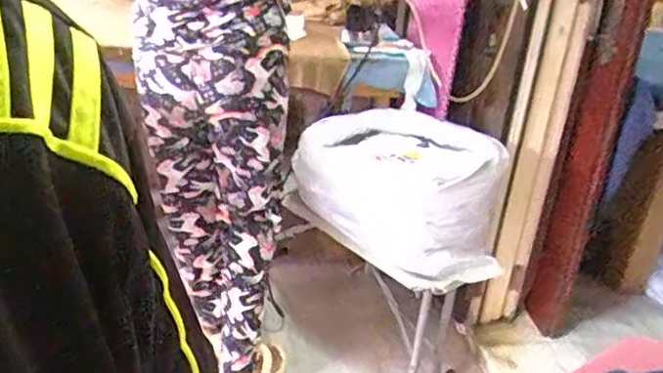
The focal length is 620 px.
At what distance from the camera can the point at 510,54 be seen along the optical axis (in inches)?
59.00

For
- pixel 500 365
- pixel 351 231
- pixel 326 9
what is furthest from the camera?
pixel 326 9

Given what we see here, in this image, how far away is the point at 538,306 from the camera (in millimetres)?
2149

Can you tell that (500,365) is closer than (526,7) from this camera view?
No

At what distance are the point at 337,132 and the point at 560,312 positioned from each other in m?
1.003

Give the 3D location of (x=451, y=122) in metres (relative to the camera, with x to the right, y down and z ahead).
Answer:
(0.330, -0.177, 1.701)

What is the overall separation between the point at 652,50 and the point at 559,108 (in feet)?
1.903

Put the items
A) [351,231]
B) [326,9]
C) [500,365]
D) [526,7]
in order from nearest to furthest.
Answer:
1. [526,7]
2. [351,231]
3. [500,365]
4. [326,9]

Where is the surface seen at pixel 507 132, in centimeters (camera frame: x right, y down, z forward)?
(45.4, -14.0, 159.5)

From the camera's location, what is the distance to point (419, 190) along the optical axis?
59.23 inches

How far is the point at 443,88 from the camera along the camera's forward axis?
169.1cm

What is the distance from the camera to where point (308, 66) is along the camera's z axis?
1.792 m

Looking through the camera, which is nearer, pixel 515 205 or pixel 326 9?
pixel 515 205

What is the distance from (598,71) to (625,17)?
20.9cm

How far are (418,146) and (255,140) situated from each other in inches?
19.60

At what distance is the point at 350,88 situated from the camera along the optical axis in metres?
1.736

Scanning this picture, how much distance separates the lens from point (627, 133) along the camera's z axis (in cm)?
143.7

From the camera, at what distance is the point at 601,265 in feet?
5.890

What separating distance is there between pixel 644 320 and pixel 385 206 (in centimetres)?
120.4

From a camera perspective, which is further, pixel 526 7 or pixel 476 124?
pixel 476 124

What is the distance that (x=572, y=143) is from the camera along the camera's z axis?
174.1 centimetres

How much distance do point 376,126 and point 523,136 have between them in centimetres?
41.0

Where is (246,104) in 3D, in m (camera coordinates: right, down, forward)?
(-0.184, -0.177, 1.338)
